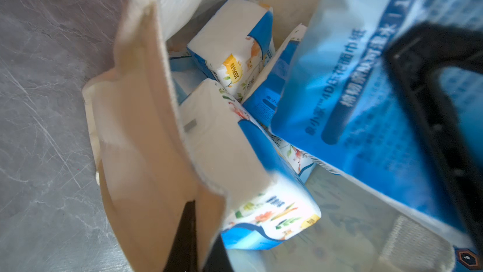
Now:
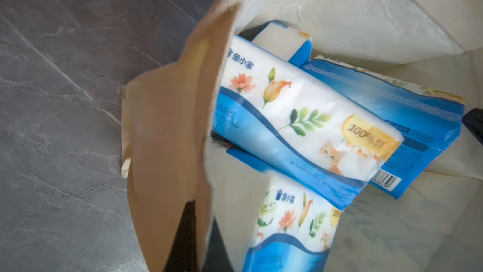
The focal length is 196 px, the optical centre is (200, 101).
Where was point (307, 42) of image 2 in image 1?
moved
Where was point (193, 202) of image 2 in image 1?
on the gripper
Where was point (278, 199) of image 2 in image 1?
moved
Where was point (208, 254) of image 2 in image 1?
on the gripper
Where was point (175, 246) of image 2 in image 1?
on the gripper
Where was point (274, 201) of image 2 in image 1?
moved
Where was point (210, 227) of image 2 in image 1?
on the gripper
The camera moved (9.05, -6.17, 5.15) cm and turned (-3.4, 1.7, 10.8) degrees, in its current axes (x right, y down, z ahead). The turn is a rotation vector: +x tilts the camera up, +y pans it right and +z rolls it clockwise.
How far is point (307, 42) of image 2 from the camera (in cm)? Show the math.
In image 1: it moved, so can't triangulate
Depth: about 16.4 cm
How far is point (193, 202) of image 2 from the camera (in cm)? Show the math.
In image 1: it moves with the camera, so can't triangulate
Depth: about 8.2 cm
